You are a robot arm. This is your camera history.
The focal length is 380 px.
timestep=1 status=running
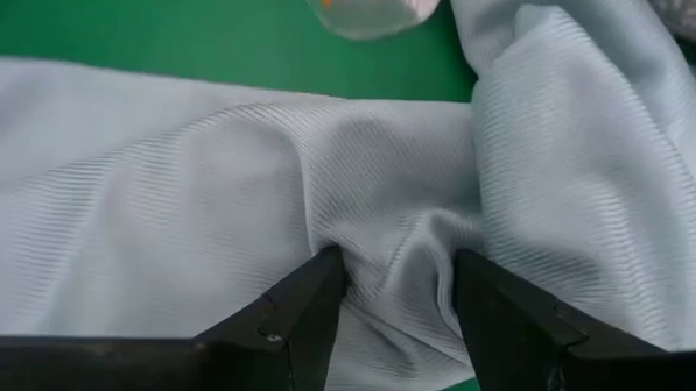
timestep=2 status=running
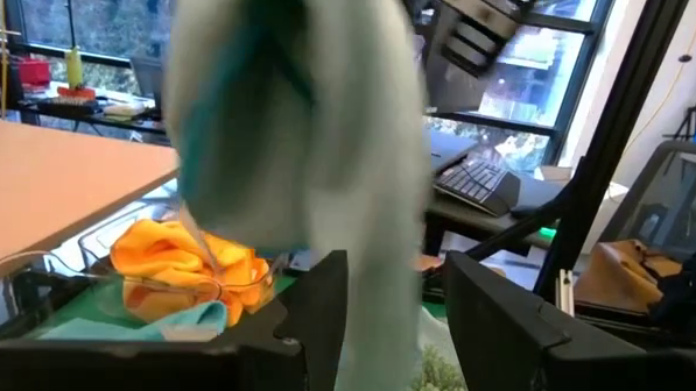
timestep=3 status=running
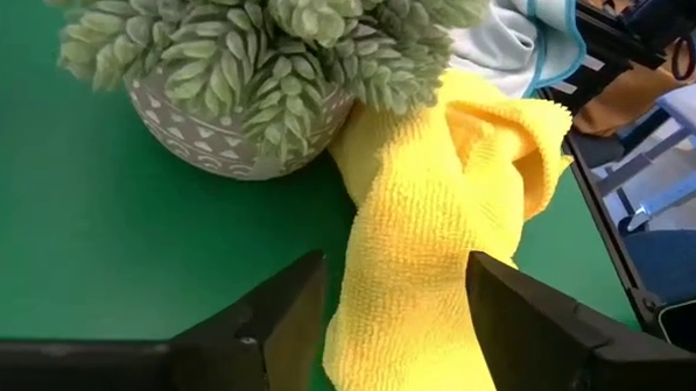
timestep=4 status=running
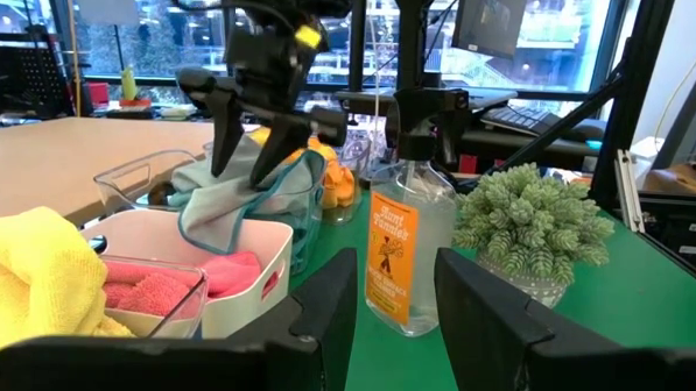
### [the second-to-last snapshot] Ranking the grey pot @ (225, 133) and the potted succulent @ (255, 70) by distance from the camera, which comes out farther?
grey pot

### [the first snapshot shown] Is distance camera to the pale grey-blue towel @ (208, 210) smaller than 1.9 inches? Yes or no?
no

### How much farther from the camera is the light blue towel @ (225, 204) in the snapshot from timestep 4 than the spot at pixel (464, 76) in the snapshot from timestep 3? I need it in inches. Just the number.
7.8

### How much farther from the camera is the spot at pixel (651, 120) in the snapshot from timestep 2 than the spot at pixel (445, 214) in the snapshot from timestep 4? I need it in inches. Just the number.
84.5

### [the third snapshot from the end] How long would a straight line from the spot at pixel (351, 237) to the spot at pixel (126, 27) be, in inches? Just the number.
144.6

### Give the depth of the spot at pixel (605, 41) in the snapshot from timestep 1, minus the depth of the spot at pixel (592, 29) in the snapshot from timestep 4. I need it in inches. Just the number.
-115.7

